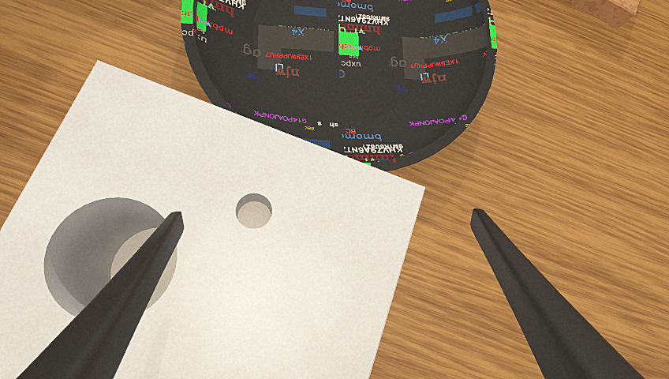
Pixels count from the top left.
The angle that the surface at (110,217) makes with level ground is 90°.
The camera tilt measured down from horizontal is 73°.
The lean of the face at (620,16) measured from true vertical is 0°.
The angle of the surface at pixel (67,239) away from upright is 0°.
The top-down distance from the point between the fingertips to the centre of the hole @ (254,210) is 1.9 cm.
